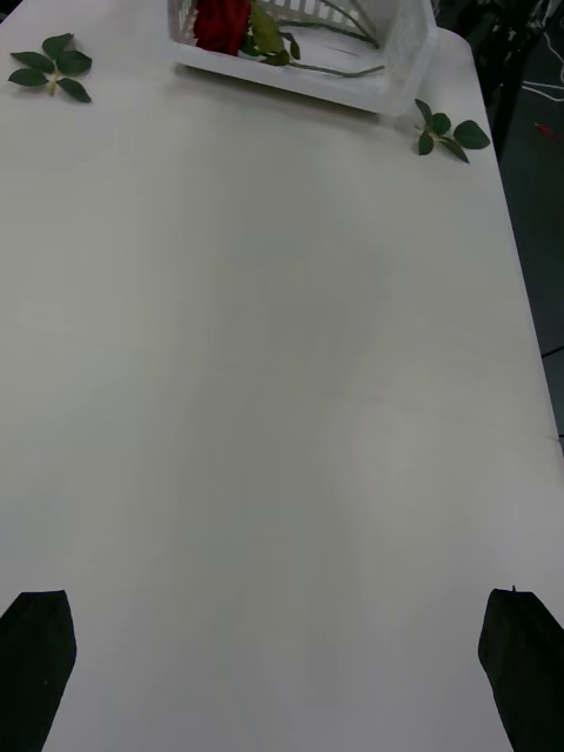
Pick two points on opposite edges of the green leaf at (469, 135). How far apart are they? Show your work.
Physical span ≈ 4.9 cm
Edge pixels: (460, 125), (481, 149)
Span in the image = √((481 - 460)² + (149 - 125)²) = 32 px
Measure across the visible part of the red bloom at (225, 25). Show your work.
Physical span ≈ 6.8 cm
Edge pixels: (195, 22), (245, 28)
Span in the image = √((245 - 195)² + (28 - 22)²) = 50 px
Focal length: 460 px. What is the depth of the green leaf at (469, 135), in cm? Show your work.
Depth = focal length × physical span / span in the image = 460 × 4.9 / 32 = 70.4 cm
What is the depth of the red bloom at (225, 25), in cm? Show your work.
Depth = focal length × physical span / span in the image = 460 × 6.8 / 50 = 62.6 cm
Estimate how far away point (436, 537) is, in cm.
38.0
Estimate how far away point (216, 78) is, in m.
0.653
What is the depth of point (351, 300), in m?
0.492
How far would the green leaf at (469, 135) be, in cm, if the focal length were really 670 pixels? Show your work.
Depth = focal length × physical span / span in the image = 670 × 4.9 / 32 = 102.6 cm
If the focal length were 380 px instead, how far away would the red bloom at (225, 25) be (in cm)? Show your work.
Depth = focal length × physical span / span in the image = 380 × 6.8 / 50 = 51.7 cm
